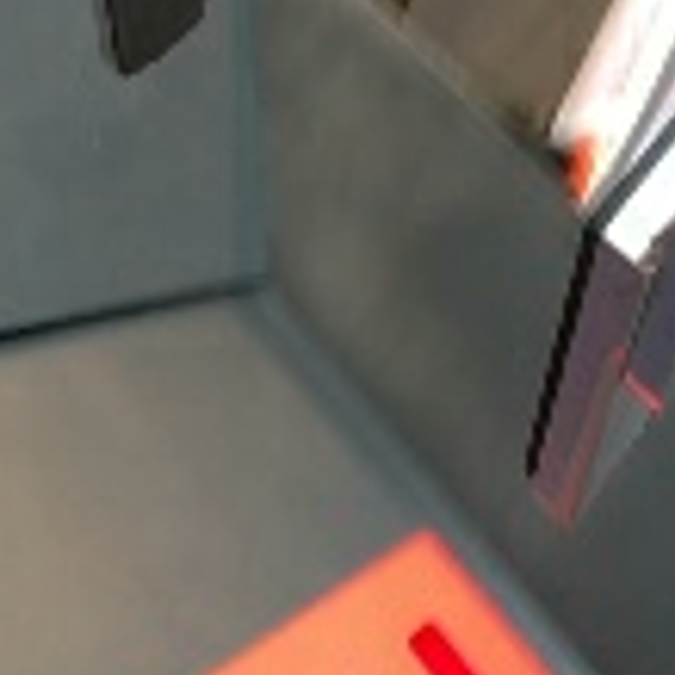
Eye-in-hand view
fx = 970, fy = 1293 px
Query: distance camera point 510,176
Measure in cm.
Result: 56.4 centimetres
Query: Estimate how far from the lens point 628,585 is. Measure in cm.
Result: 52.9 centimetres
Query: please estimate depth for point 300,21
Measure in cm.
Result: 62.6 centimetres
